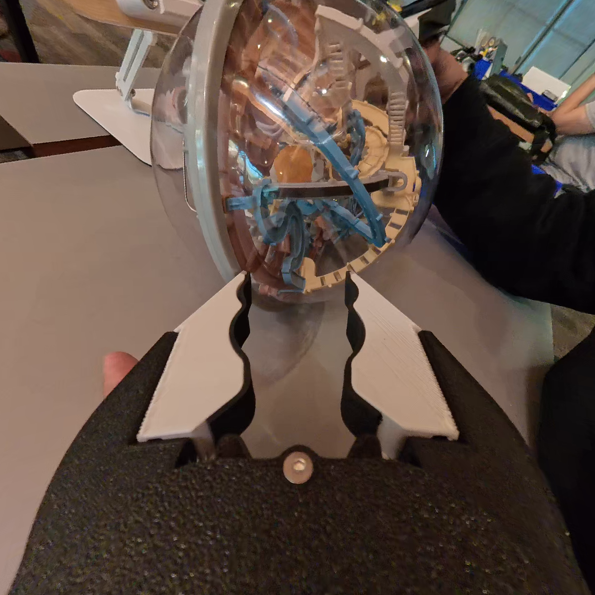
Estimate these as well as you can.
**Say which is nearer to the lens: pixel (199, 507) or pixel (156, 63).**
It looks like pixel (199, 507) is nearer.

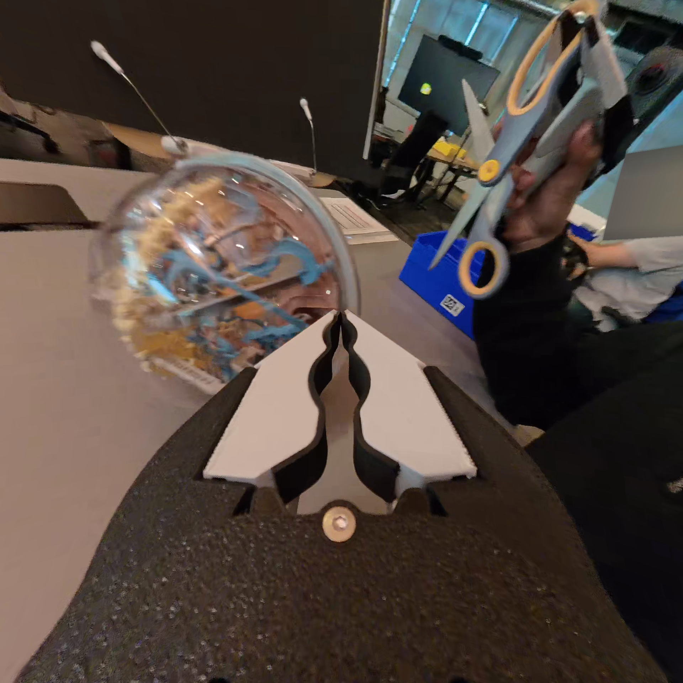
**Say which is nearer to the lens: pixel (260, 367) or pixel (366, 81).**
It looks like pixel (260, 367) is nearer.

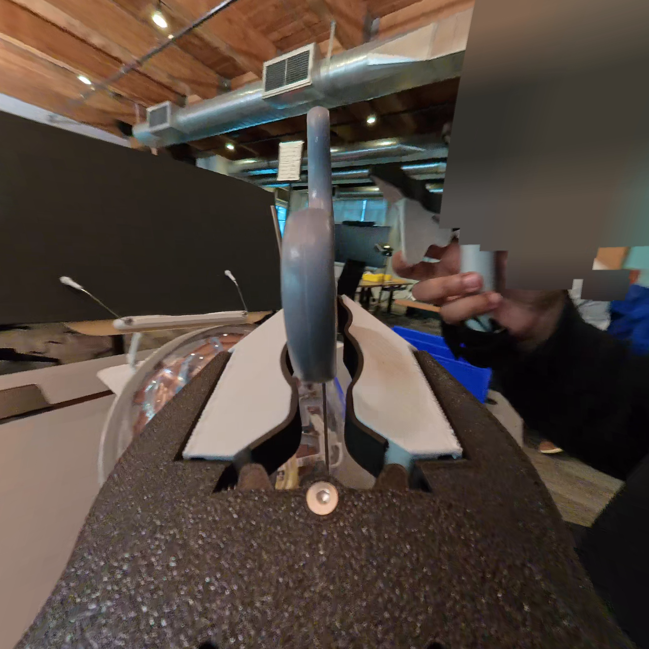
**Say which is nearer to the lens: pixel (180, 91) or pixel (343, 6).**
It looks like pixel (343, 6) is nearer.

